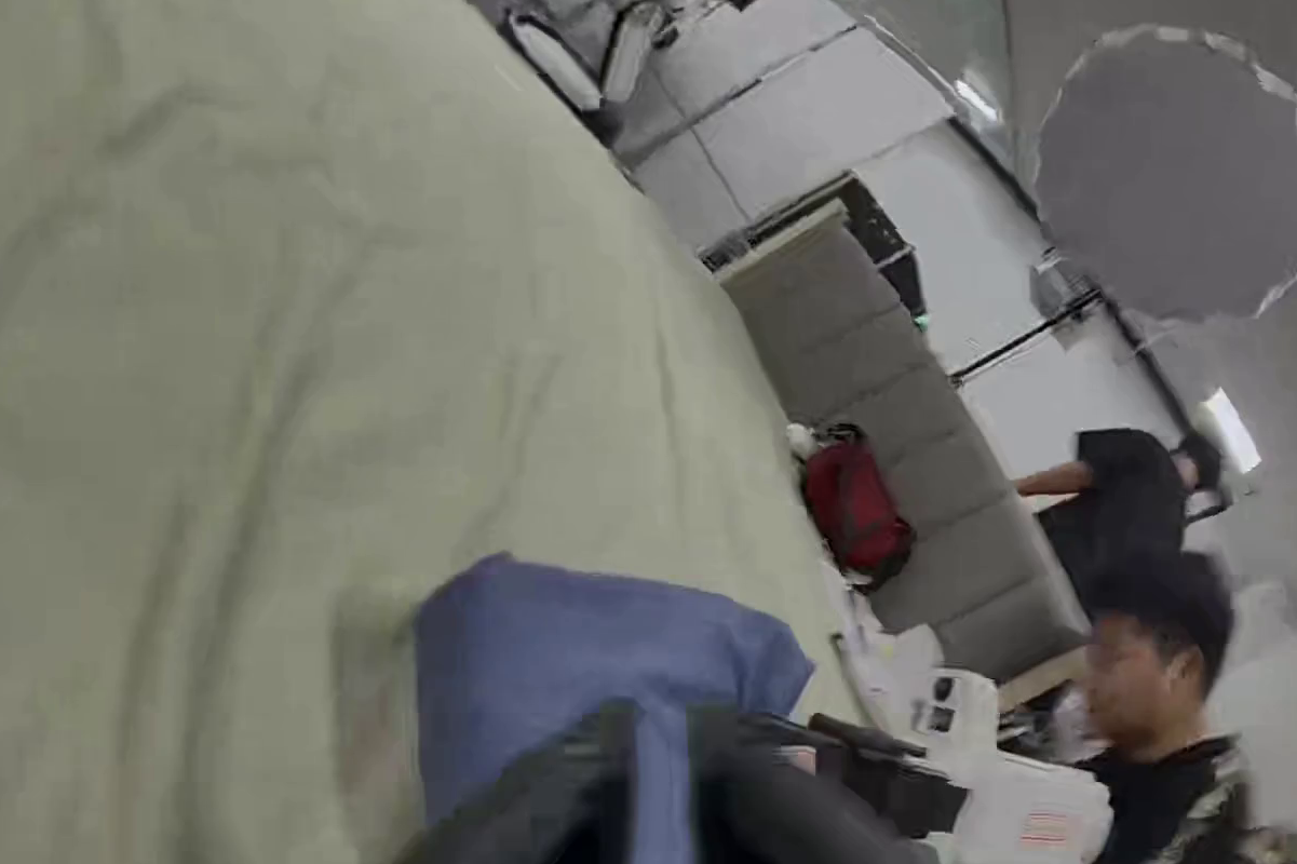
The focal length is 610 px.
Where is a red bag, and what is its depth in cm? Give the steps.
Location: (852, 508)
Endpoints: (822, 446), (890, 578)
Size in pixels = sqrt((890 - 822)^2 + (578 - 446)^2) = 148 px
True size: about 27.1 cm
Distance from the camera = focal length * true size / size in pixels = 610 * 27.1 / 148 = 111.7 cm
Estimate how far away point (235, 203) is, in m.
0.20
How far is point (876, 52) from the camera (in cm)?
284.7
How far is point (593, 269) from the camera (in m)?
0.61
